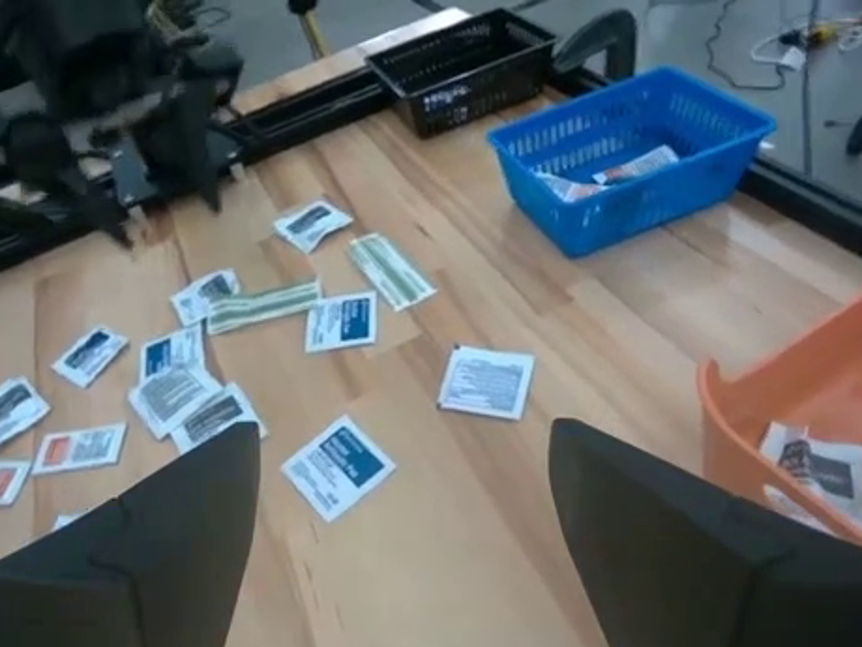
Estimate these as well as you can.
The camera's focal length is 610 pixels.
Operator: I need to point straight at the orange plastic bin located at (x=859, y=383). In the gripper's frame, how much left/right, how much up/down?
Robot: 247 mm right, 72 mm down
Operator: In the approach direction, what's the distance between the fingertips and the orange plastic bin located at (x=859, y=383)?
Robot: 183 mm
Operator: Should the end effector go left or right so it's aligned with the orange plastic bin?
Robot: right
